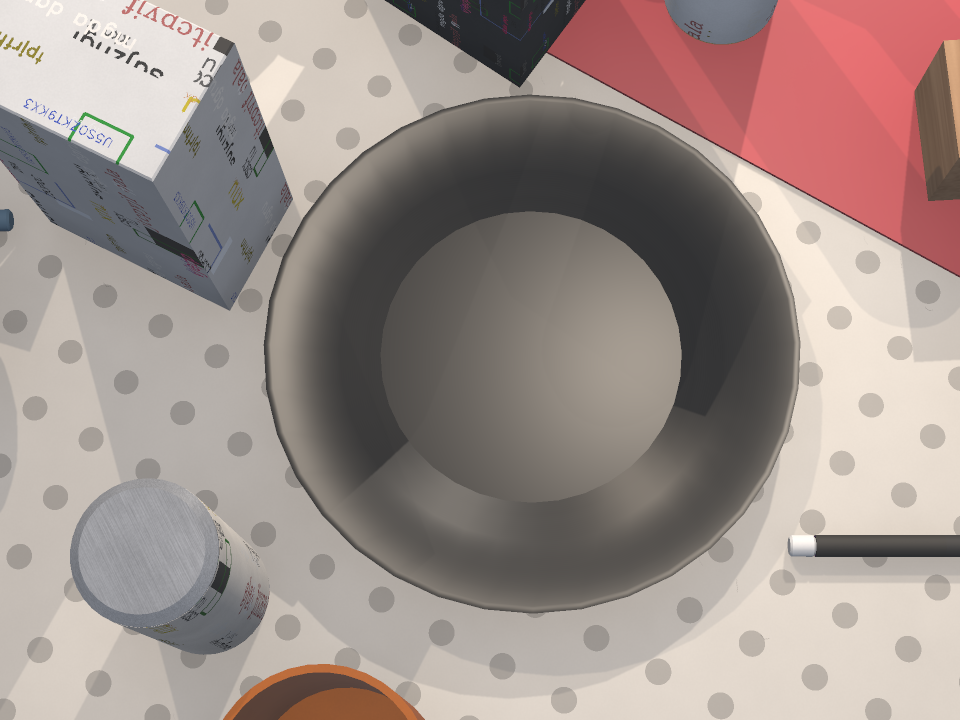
Would pixel (823,308) be farther from the viewpoint than the box at (140,138)? yes
Would the plate at (532,354) be farther from the viewpoint than the can at (168,568)? yes
Would pixel (245,567) be farther from the viewpoint than pixel (588,231)? no
What's the z-distance of pixel (902,698) from the camera? 69.4 cm
In three-dimensional space, how far apart are the plate at (532,354) and the box at (140,138)? 21.8 cm
Does pixel (639,147) sit beyond the 30 cm mark from the camera? yes
Where along the depth axis is pixel (75,191), counting from the camera? 66.3 cm
